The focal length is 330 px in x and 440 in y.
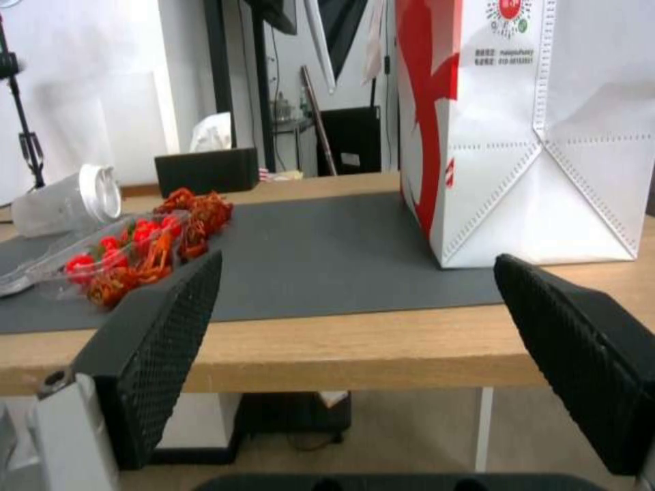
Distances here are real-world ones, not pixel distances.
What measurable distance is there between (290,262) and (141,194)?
689mm

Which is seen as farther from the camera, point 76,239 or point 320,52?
point 320,52

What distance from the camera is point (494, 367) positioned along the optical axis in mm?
227

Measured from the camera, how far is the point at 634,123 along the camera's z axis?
30.0 centimetres

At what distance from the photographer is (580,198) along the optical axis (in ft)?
1.059

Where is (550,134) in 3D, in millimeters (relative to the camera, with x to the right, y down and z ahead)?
(213, -79, 316)

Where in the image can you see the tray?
(103, 252)

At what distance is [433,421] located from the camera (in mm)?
1268

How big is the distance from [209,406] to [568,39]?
3.972 ft

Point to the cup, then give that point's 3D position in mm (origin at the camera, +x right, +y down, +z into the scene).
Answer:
(64,203), at (-468, -53, 581)

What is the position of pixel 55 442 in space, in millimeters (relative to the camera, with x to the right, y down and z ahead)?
(-49, 27, 59)

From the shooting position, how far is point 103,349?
73mm

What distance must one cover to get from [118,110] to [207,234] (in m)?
0.549

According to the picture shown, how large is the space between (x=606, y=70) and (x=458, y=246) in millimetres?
173

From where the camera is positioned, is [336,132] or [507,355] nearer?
[507,355]

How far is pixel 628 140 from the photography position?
0.304 meters

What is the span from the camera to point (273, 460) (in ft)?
3.868

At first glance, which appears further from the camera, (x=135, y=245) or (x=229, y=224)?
(x=229, y=224)

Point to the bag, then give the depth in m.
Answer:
(545, 137), 0.317 m

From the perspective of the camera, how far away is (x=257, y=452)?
3.972 ft
